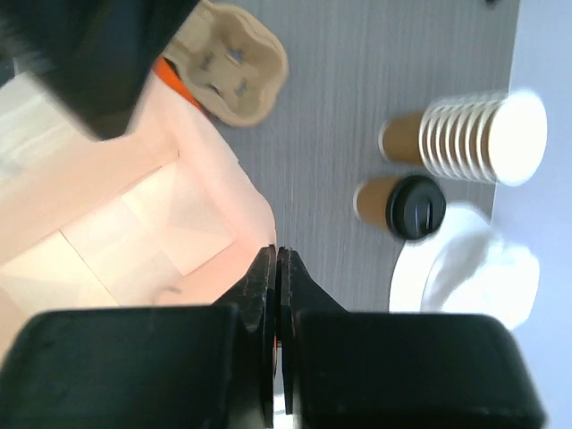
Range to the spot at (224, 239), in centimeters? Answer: 37.3 centimeters
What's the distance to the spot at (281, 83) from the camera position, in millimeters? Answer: 373 millimeters
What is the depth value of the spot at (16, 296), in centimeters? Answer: 32.4 centimeters
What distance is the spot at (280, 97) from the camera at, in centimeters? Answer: 42.4 centimeters
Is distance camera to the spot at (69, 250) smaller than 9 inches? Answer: Nope
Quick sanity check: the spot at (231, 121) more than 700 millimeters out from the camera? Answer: Nope
